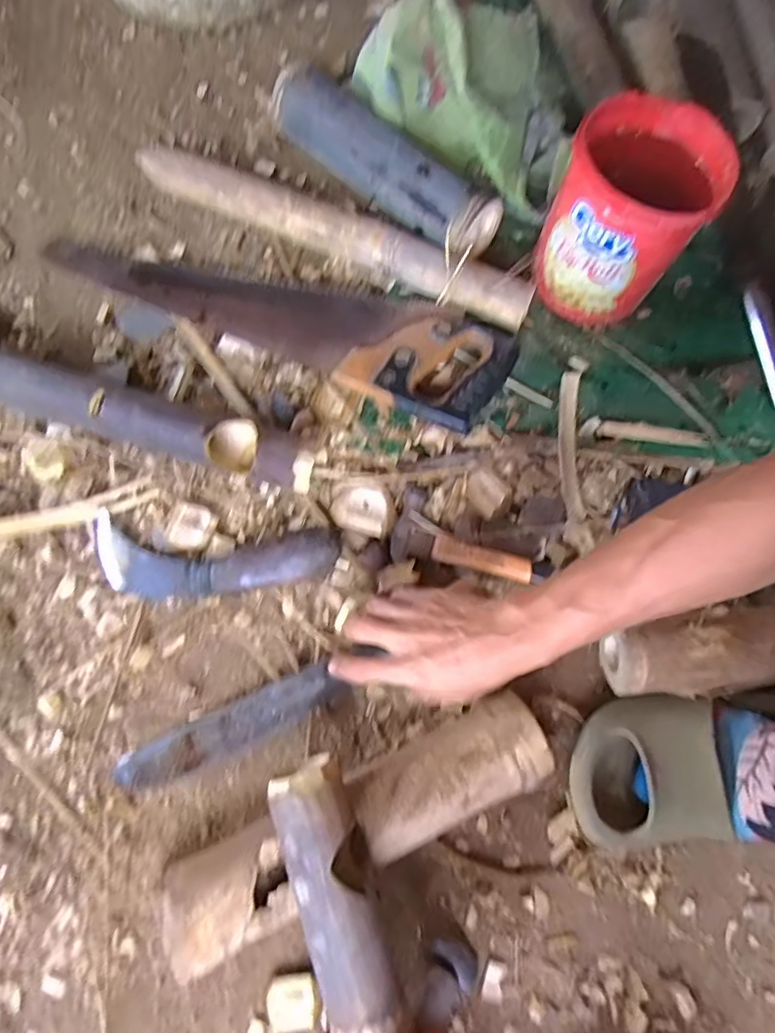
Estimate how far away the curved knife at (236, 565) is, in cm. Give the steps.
Edge pixels: (94, 551), (333, 570)
Real span across the line of sight: about 21.3 cm
Span in the image = sqrt((333 - 94)^2 + (570 - 551)^2) = 240 px
Focal length: about 600 px
Depth = focal length * real span / span in the image = 600 * 21.3 / 240 = 53.2 cm
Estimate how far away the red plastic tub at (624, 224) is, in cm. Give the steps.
Edge pixels: (676, 100), (595, 328)
Real span across the line of sight: about 23.9 cm
Span in the image = sqrt((676 - 595)^2 + (328 - 100)^2) = 242 px
Depth = focal length * real span / span in the image = 600 * 23.9 / 242 = 59.3 cm
